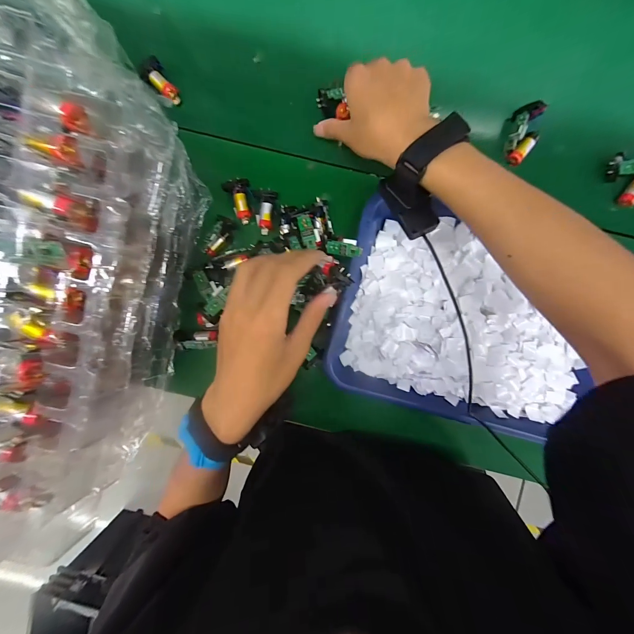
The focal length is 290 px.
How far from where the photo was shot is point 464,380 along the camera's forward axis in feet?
1.189

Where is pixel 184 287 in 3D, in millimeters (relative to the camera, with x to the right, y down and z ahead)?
(-175, -39, 379)

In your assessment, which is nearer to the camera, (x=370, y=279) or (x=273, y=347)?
(x=273, y=347)

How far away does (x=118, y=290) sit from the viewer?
0.211 meters

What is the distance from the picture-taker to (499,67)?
568 mm

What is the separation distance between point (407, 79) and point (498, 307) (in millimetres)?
262

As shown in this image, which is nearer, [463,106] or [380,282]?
[380,282]

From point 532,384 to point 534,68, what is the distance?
59.0 centimetres

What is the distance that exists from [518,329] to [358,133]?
29.2 centimetres

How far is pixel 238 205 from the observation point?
0.351 m

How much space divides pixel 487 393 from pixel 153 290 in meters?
0.395

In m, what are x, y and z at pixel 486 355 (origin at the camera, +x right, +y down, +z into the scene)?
(0.207, 0.047, 0.350)

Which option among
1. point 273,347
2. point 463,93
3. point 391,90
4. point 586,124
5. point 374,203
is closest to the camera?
point 273,347

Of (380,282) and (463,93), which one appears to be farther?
(463,93)

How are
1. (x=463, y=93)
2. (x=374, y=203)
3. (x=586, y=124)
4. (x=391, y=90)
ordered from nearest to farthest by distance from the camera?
1. (x=391, y=90)
2. (x=374, y=203)
3. (x=586, y=124)
4. (x=463, y=93)

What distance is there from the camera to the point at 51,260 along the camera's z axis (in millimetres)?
171

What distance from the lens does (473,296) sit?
0.356 m

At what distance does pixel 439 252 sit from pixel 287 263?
21.8cm

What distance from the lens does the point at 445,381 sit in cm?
36.5

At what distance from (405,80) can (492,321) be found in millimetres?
272

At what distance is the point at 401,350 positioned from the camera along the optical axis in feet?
1.188

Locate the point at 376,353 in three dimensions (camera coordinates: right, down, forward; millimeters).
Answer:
(76, 47, 366)

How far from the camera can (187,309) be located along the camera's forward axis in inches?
15.32
